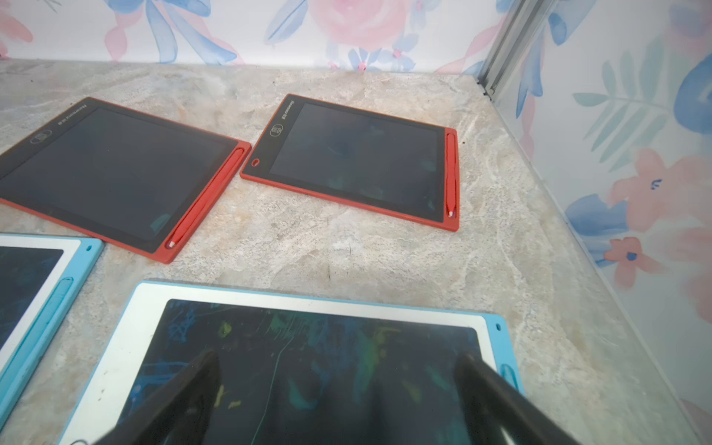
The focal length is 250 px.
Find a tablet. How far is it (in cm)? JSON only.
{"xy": [372, 161], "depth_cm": 28.6}
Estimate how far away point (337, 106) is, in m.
0.339
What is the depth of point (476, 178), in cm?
28.6
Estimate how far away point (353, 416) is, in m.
0.165
